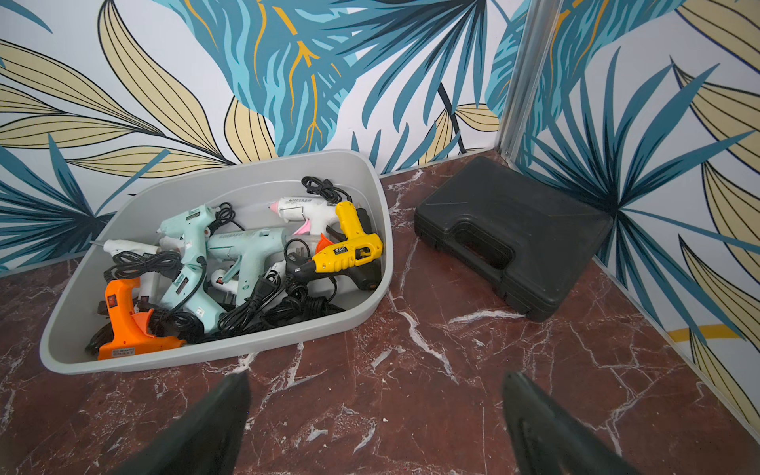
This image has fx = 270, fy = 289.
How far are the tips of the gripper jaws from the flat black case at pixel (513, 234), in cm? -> 36
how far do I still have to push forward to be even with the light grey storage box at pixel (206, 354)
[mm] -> 153
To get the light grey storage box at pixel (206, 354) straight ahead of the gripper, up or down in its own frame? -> down
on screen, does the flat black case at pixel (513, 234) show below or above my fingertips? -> above
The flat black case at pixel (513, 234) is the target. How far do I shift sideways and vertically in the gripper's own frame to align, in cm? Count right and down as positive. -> 20, 8
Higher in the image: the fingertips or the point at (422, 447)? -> the fingertips
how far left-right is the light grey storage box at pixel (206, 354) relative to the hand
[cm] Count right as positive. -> -19
